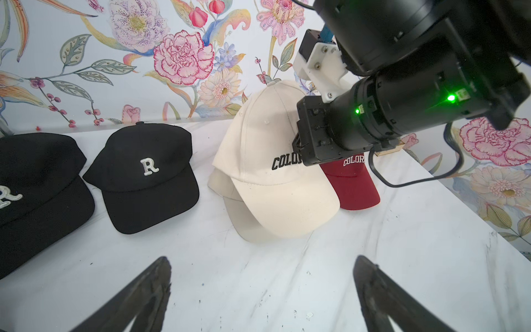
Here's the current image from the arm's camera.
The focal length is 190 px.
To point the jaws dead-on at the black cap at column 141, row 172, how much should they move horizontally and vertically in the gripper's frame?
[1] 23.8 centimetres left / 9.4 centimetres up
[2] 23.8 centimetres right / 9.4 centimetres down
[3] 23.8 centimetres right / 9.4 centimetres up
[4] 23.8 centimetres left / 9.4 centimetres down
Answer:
[4] 23.8 centimetres left / 9.4 centimetres down
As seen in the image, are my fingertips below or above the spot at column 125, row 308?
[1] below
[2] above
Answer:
[2] above
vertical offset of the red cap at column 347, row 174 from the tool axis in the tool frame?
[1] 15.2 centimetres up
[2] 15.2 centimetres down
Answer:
[2] 15.2 centimetres down
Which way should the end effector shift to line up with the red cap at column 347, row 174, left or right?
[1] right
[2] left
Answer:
[1] right
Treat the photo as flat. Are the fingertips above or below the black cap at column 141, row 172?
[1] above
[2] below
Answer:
[2] below
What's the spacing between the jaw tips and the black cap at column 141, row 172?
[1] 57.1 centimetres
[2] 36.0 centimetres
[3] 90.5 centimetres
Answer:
[2] 36.0 centimetres
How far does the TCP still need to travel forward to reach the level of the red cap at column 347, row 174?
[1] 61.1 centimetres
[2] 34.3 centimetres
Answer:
[2] 34.3 centimetres
